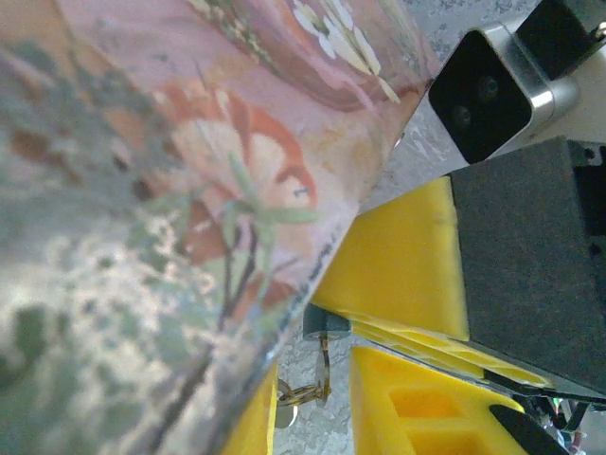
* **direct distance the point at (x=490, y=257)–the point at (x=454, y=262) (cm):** 0.7
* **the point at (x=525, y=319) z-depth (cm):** 7.0
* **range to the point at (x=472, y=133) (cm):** 14.8
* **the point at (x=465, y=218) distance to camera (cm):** 7.5
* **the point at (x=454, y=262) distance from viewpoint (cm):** 7.3
